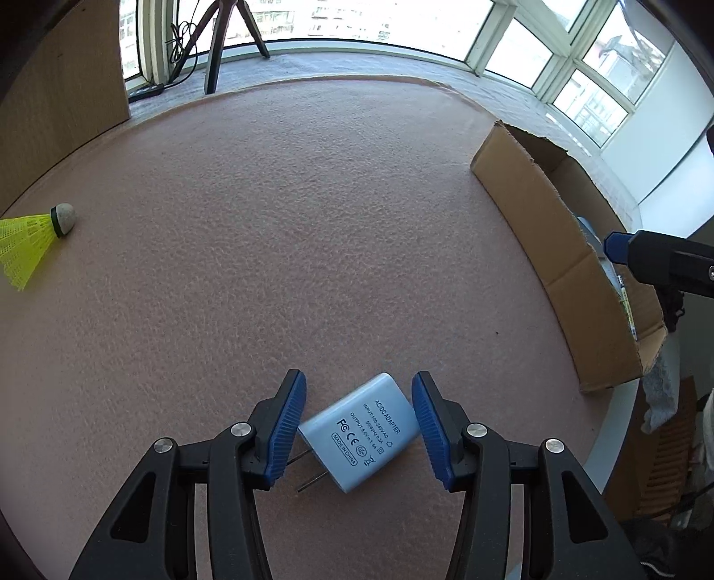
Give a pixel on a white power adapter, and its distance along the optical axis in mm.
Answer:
(359,431), 105 mm

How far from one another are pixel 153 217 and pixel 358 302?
0.514ft

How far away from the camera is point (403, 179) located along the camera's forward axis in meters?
0.213

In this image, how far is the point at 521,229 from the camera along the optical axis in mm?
210

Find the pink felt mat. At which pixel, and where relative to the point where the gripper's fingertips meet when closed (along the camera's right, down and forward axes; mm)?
(313, 223), offset (-29, -87, 41)

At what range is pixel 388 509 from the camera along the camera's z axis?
109 mm

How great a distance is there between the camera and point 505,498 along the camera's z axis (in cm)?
4.7

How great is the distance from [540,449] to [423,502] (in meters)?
0.080

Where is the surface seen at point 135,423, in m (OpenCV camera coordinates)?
(-0.115, 0.061, 0.097)

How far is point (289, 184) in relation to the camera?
7.18 inches

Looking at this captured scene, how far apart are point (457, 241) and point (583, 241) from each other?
0.334 ft

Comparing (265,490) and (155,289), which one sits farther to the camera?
(155,289)

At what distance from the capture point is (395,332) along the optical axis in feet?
0.498

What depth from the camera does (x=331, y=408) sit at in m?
0.109

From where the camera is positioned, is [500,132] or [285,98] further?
[285,98]

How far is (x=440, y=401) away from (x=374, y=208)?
0.143 meters

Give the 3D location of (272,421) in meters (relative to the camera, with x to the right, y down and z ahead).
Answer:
(-0.028, 0.039, 0.082)

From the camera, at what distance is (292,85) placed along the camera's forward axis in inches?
10.40

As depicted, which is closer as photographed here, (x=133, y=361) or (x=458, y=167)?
(x=133, y=361)
